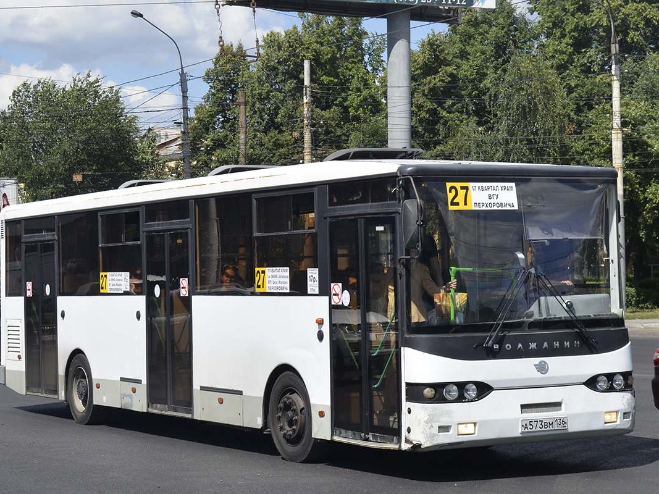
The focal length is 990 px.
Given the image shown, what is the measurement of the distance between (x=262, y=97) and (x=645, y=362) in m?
39.6

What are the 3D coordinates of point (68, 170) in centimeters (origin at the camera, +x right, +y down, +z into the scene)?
(-1563, -456, 5923)

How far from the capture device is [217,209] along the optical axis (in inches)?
442

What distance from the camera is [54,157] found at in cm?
5926

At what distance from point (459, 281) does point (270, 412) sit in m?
2.79

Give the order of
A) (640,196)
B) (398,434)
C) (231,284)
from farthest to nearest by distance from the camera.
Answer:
(640,196)
(231,284)
(398,434)

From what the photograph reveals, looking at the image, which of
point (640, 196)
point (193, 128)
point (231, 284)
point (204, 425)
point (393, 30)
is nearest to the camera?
point (231, 284)

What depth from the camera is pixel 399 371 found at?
861 centimetres

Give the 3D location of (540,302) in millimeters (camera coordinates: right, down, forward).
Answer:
(1876, 496, 8815)

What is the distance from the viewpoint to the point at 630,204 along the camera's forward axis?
135 feet

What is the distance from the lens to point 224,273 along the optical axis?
11.2 meters

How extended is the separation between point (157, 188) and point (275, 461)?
13.2ft

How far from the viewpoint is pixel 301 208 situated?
32.8 feet

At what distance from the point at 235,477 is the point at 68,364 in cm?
580

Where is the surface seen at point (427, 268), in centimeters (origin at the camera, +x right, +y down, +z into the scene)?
(84, 18, 858)

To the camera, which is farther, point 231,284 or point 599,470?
point 231,284

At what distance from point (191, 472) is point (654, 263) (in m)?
50.1

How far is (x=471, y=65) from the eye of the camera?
60.0 meters

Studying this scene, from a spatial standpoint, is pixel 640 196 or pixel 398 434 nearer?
pixel 398 434

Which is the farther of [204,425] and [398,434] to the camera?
[204,425]

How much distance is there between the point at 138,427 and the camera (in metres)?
13.5

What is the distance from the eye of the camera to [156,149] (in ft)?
226

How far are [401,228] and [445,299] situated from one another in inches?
29.8
